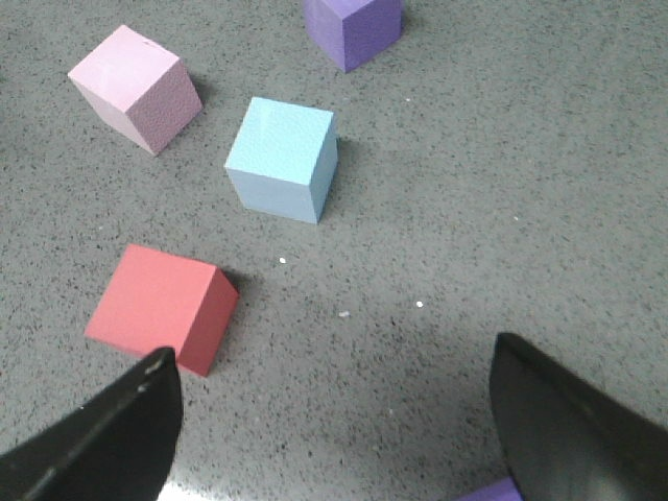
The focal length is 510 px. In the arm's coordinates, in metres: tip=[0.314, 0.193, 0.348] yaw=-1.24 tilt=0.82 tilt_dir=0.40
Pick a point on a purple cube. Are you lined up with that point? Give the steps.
Purple cube: pixel (351, 30)
Going straight down, the gripper lands at: (375, 452)
Gap right in the picture: about 0.000 m
Gap up in the picture: about 0.301 m
Picture right, in the arm's axes = (cos(yaw), sin(yaw)) = (cos(-1.24), sin(-1.24)) = (0.325, -0.946)
Picture up, in the arm's axes = (-sin(yaw), cos(yaw)) = (0.946, 0.325)
Move = gap right * picture right + gap up * picture up = 0.000 * (0.325, -0.946) + 0.301 * (0.946, 0.325) = (0.285, 0.098) m
Target = tip + move = (0.314, 0.193) + (0.285, 0.098) = (0.599, 0.291) m
Length of the move = sqrt(0.285^2 + 0.098^2) = 0.301 m
Lined up (within 0.02 m)? 0.301 >= 0.02, so no
